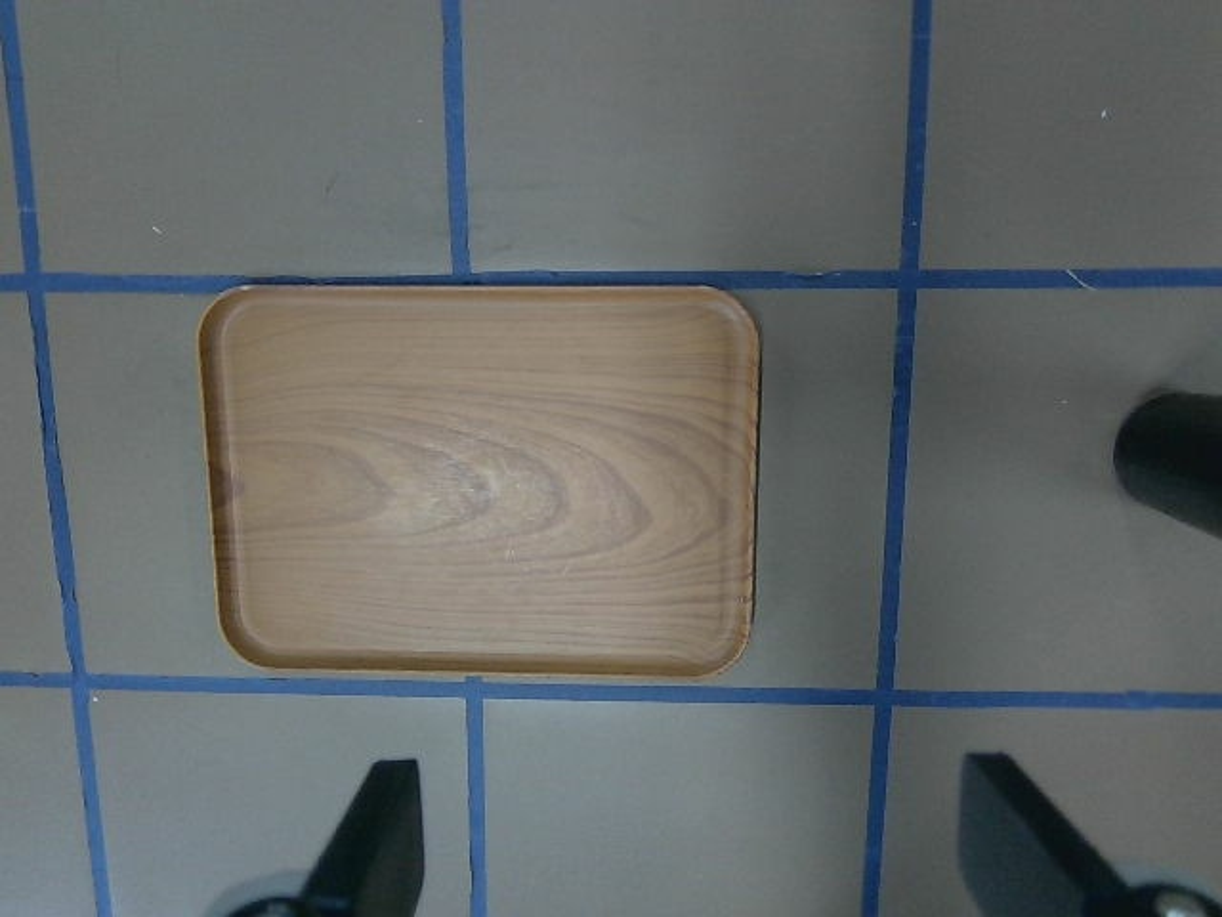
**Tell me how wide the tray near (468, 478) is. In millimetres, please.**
Best guess: 222 mm.

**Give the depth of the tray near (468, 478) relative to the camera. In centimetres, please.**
It's about 50.5 cm away.

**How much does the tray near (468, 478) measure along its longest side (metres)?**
I make the tray near (468, 478) about 0.312 m.

